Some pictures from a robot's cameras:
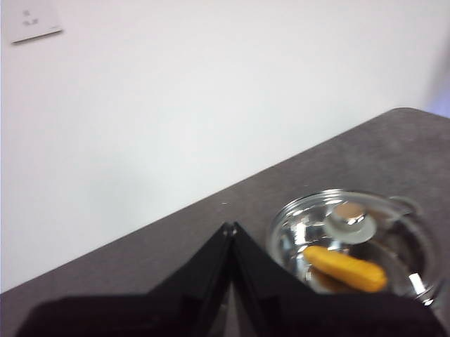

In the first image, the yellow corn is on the right.
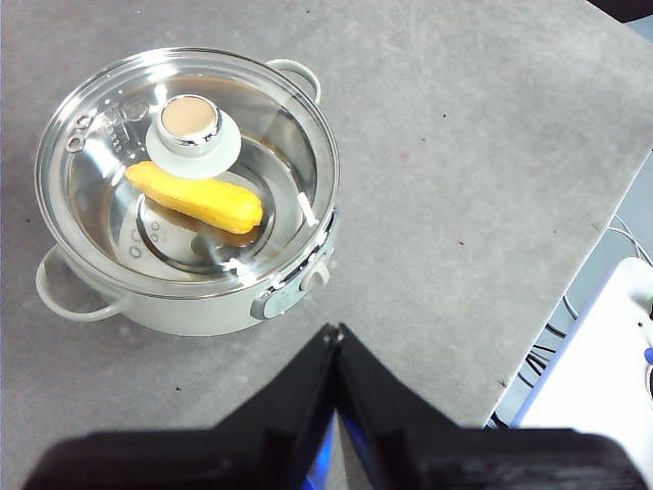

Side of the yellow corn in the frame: left.
